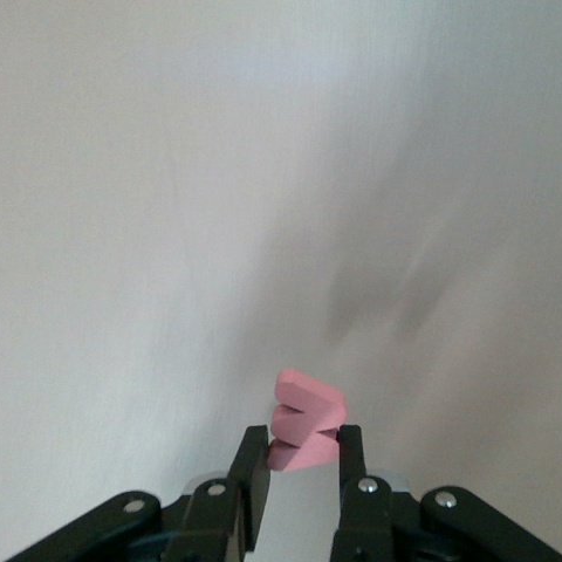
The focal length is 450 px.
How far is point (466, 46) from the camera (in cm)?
18.0
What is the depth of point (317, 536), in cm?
23.1
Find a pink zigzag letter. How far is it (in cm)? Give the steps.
Location: (306, 406)
Edge pixels: (271, 418), (340, 426)
Span in pixels = √((340 - 271)² + (426 - 418)²) = 69 px
True span ≈ 2.2 cm
Depth = focal length × true span / span in pixels = 450 × 2.2 / 69 = 14.3 cm
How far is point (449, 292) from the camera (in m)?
0.20
